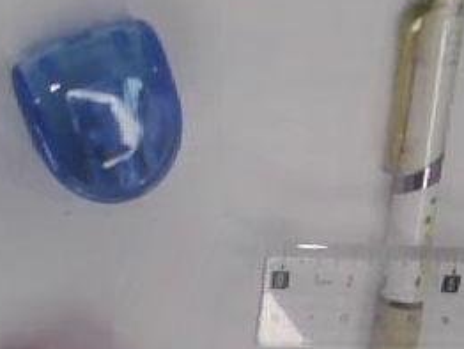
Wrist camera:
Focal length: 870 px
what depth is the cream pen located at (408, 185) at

23.4 cm

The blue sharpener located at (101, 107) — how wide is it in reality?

3.6 cm

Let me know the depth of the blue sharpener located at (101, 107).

20.2 cm

